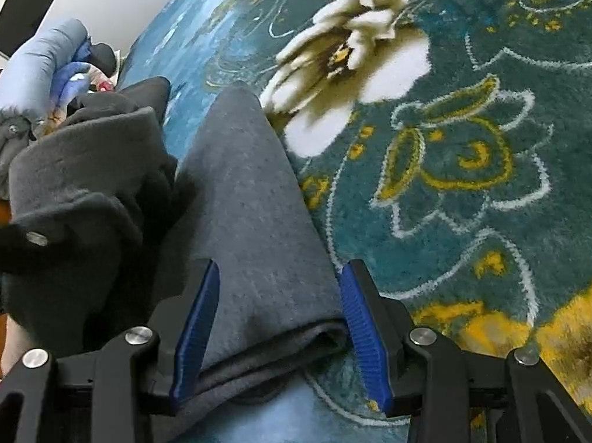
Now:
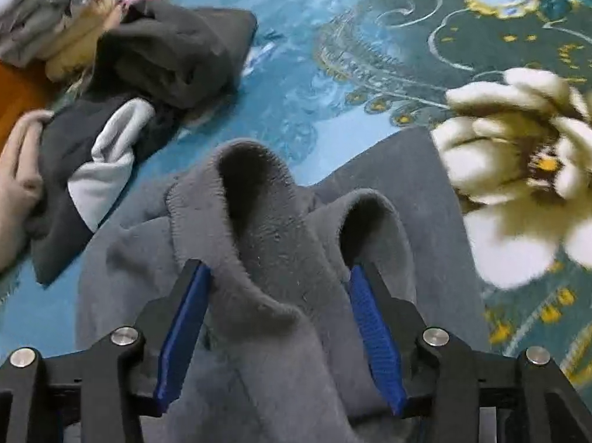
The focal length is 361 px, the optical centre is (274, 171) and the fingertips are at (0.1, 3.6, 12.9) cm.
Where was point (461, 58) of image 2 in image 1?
[288, 27]
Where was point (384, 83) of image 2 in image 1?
[242, 76]
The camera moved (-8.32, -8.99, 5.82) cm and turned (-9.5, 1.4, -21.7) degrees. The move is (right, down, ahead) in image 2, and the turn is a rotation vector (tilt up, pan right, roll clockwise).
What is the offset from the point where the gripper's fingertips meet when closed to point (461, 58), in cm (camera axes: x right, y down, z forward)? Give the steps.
Same point in image 1: (288, 27)
Lens distortion: too large to triangulate
Depth ≈ 25.0 cm
Right of the camera ≈ 15.0 cm
Down from the camera ≈ -9.0 cm
From the fingertips = (right, down, depth) − fingertips = (15.0, -9.0, 25.0) − (0.1, 3.6, 12.9) = (14.9, -12.6, 12.1) cm
Between the fingers? no
